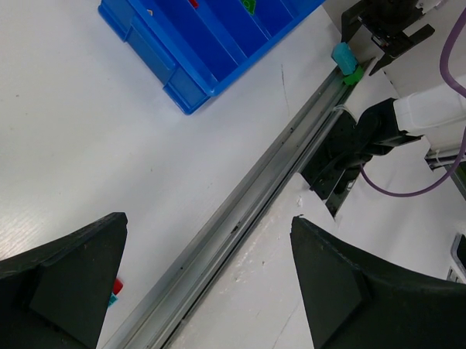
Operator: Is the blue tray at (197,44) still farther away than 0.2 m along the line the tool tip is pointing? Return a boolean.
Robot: True
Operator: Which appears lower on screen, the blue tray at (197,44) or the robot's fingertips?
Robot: The robot's fingertips are lower in the image.
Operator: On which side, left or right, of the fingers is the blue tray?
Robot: For the blue tray, it's left.
